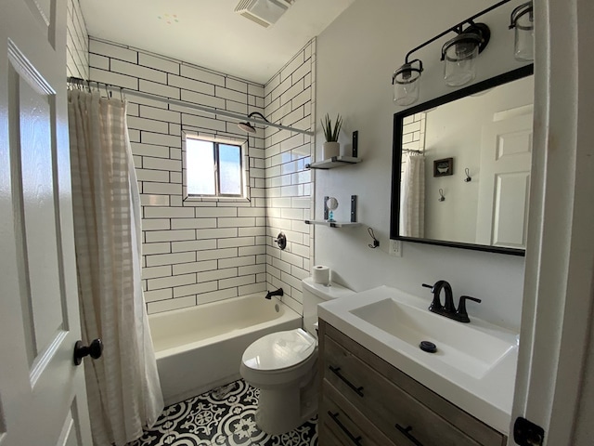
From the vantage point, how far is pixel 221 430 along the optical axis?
4.92 ft

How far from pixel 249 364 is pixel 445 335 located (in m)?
1.03

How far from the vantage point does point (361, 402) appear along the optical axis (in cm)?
98

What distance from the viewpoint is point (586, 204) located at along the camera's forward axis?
0.33m

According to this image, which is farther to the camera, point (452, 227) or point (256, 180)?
point (256, 180)

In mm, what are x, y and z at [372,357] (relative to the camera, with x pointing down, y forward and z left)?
(499, 908, -281)

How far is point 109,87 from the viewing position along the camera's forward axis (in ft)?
4.37

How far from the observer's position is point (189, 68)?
2.25m

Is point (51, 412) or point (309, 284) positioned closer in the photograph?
point (51, 412)

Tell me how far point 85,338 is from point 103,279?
0.32 m

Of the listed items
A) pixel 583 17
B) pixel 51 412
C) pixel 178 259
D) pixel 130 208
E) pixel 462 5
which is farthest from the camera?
pixel 178 259

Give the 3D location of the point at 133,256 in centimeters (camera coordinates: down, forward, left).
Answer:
(19, 140, 94)

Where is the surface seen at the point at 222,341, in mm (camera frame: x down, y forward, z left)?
(883, 1822, 558)

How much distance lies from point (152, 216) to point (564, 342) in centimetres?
248

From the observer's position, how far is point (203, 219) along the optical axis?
2.40m

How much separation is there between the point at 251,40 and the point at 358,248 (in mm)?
1792

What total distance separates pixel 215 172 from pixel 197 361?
1688 millimetres

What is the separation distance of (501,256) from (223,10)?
2113 millimetres

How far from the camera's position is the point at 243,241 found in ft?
8.61

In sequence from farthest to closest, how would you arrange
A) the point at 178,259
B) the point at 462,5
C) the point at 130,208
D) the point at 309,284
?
the point at 178,259 → the point at 309,284 → the point at 130,208 → the point at 462,5

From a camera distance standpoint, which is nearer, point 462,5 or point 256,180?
point 462,5

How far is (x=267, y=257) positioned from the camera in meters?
2.72

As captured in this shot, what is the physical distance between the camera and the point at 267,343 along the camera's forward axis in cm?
159
